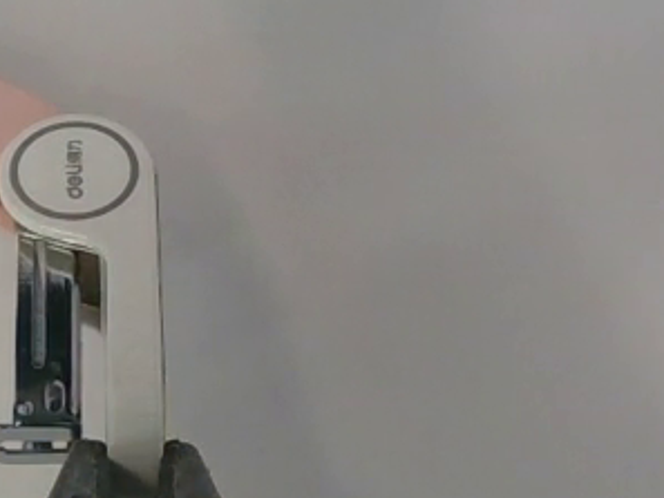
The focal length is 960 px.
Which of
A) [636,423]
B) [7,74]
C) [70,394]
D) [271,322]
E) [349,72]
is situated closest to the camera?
[70,394]

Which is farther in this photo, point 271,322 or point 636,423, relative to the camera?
point 636,423

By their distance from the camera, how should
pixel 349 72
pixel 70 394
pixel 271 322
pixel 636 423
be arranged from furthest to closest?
pixel 636 423
pixel 349 72
pixel 271 322
pixel 70 394

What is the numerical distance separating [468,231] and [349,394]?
0.064 m

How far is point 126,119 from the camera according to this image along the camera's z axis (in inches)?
9.49

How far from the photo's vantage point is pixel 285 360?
9.74 inches

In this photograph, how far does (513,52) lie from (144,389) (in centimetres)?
21.5

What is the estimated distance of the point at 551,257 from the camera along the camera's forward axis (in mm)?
304

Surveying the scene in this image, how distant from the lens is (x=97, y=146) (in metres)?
0.156

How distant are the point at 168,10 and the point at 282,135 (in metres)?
0.044

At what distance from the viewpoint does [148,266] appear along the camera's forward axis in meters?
0.145

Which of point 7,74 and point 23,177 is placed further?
point 7,74

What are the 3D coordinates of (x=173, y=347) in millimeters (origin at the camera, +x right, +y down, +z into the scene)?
(-39, 24, 231)

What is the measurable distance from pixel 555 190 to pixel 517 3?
0.061 meters

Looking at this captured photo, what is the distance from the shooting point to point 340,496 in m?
0.246

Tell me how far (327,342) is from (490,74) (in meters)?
0.105

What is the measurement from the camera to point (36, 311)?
0.142m

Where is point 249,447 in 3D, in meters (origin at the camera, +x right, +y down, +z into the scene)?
(-0.021, 0.049, 0.235)

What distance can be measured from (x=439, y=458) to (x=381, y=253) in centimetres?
5.8

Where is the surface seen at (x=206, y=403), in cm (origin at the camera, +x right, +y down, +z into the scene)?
(-3.1, 3.8, 23.3)

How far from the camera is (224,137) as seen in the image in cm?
25.5

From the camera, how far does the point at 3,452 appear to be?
133 millimetres

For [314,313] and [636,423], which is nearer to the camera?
[314,313]
